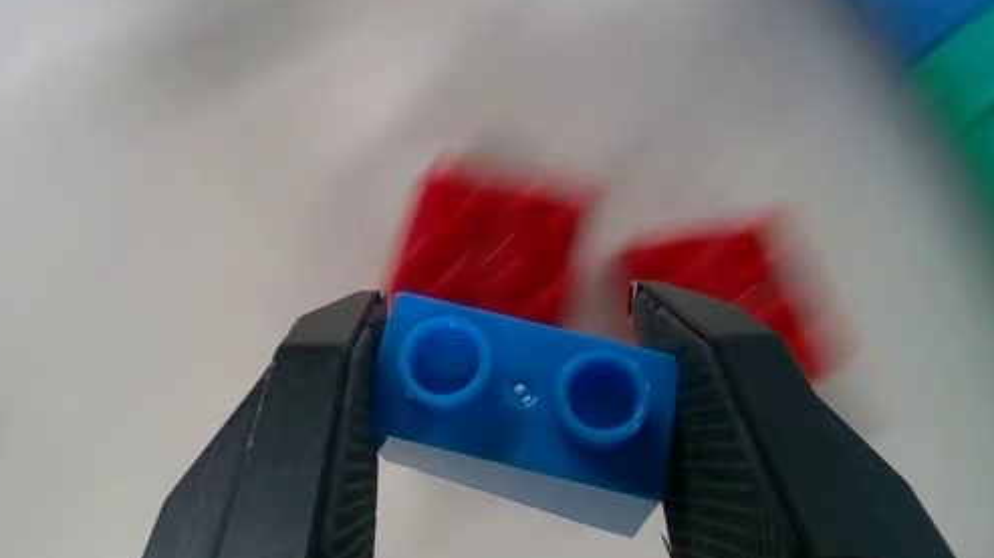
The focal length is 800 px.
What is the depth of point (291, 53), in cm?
18.6
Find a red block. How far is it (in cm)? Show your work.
Position in the image: (492, 234)
Opposite edges: (410, 224), (570, 256)
Size in pixels = √((570 - 410)² + (256 - 224)²) = 163 px
Actual size ≈ 2.8 cm
Depth = focal length × actual size / size in pixels = 800 × 2.8 / 163 = 13.7 cm
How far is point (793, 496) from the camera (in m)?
0.06
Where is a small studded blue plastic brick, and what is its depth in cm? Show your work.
Position in the image: (484, 385)
Opposite edges: (378, 363), (671, 429)
Size in pixels = √((671 - 378)² + (429 - 363)²) = 300 px
Actual size ≈ 3.2 cm
Depth = focal length × actual size / size in pixels = 800 × 3.2 / 300 = 8.5 cm
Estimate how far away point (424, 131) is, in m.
0.17
